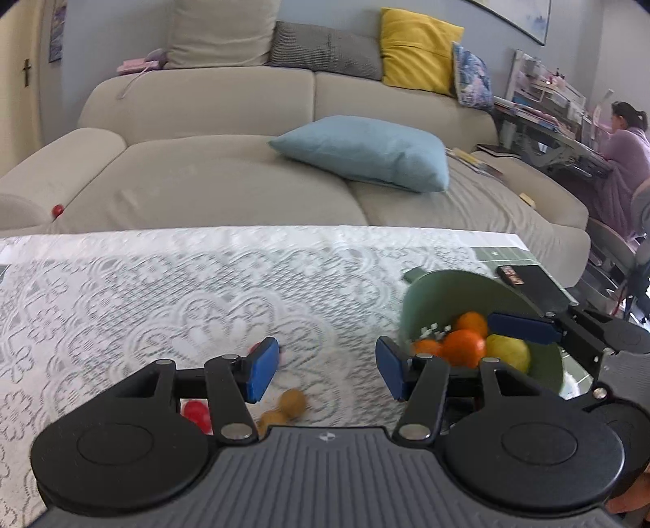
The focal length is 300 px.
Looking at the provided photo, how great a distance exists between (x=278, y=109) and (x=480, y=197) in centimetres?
79.4

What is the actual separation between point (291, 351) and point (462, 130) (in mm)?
1403

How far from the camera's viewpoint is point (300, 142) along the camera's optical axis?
0.703 m

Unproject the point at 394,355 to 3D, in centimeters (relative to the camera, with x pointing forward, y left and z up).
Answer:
(11.5, -2.7, -3.3)

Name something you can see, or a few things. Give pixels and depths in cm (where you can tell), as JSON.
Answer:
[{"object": "beige sofa", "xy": [228, 179], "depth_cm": 63.3}, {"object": "white lace tablecloth", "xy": [163, 293]}, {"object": "red fruit", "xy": [197, 412], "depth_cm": 21.9}]

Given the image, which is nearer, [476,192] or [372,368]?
[372,368]

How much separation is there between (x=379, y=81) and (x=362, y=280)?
3.611 ft

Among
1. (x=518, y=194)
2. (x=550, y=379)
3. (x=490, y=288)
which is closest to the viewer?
(x=550, y=379)

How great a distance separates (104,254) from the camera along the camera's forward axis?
0.394 m

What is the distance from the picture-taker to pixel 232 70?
0.954 metres

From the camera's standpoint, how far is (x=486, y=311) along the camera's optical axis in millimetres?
347

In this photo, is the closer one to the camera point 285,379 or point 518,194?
point 285,379

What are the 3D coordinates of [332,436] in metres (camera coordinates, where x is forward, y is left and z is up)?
(0.061, -0.001, -0.037)

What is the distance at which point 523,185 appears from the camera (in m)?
0.995

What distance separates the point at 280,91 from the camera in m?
1.022

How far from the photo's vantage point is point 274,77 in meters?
1.000

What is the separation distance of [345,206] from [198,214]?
0.310 metres

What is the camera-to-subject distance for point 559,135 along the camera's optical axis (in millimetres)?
956
